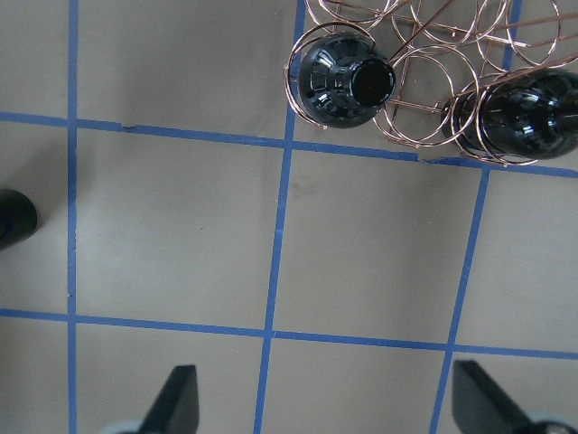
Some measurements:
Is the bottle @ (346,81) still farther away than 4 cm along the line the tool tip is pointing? yes
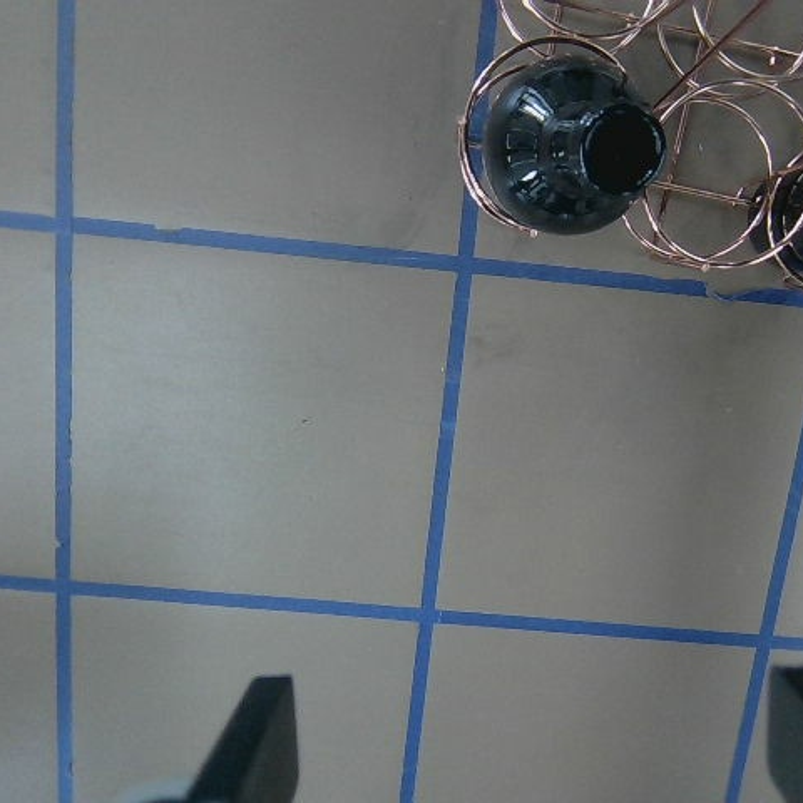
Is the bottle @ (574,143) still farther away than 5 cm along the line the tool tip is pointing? yes
